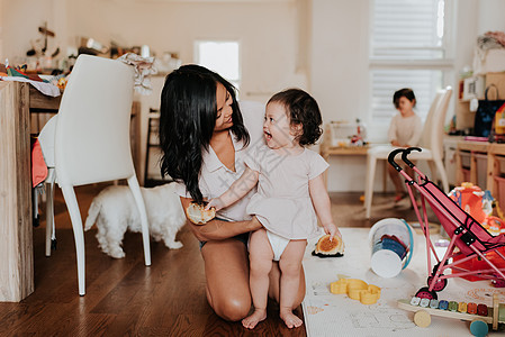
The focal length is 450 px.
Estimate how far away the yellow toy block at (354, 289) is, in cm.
175.6
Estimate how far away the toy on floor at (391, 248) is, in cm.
201.6
